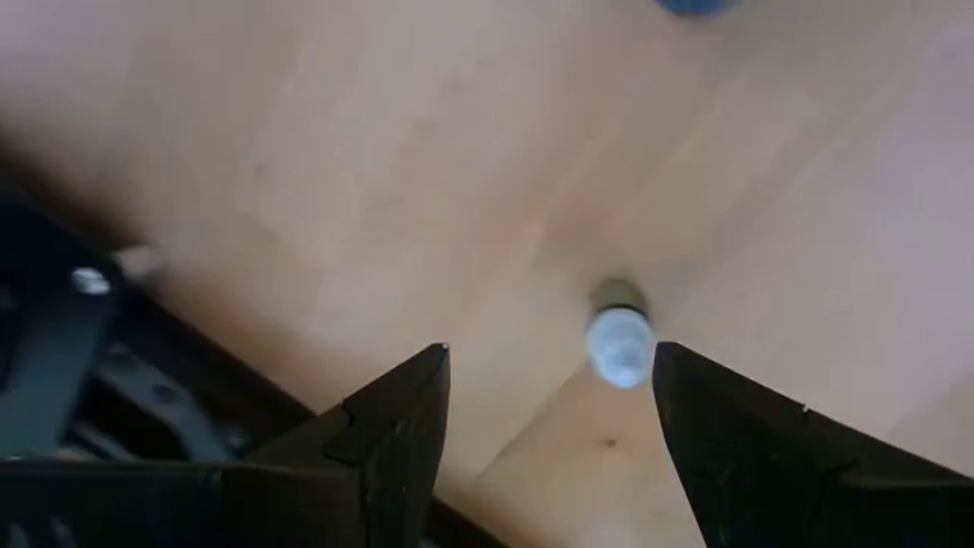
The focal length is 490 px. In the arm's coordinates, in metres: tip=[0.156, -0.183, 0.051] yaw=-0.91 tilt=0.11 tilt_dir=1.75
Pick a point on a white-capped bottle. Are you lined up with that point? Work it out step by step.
White-capped bottle: at (620, 338)
Spot straight below the gripper: (539, 277)
Error right in the image ≈ 0.022 m
Error up in the image ≈ -0.004 m
Image right, in the arm's axes = (cos(yaw), sin(yaw)) = (cos(-0.91), sin(-0.91)) = (0.614, -0.790)
Image up, in the arm's axes = (-sin(yaw), cos(yaw)) = (0.790, 0.614)
Move = error right · image right + error up · image up = 0.022 · (0.614, -0.790) + (-0.004) · (0.790, 0.614) = (0.010, -0.020) m
Goal = tip + move = (0.156, -0.183) + (0.010, -0.020) = (0.166, -0.203) m
Distance to move = √(0.010² + (-0.020)²) = 0.022 m
Lined up (within 0.02 m)? 0.022 ≥ 0.02, so no
